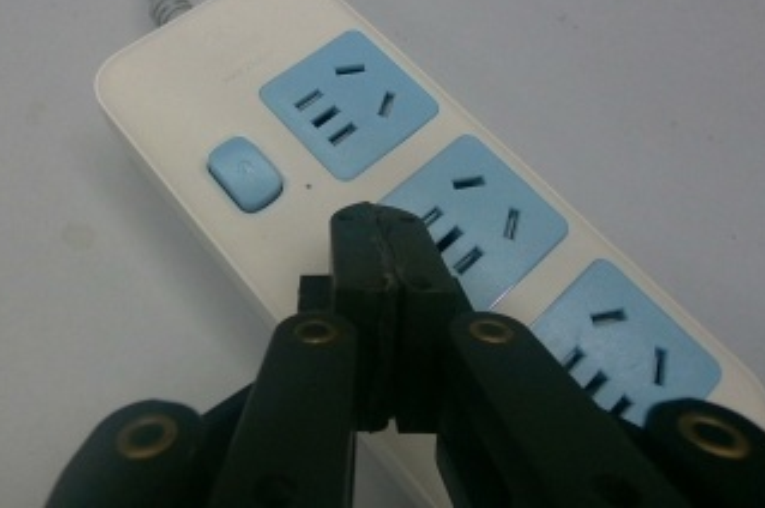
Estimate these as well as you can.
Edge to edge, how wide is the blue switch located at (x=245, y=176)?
0.5 in.

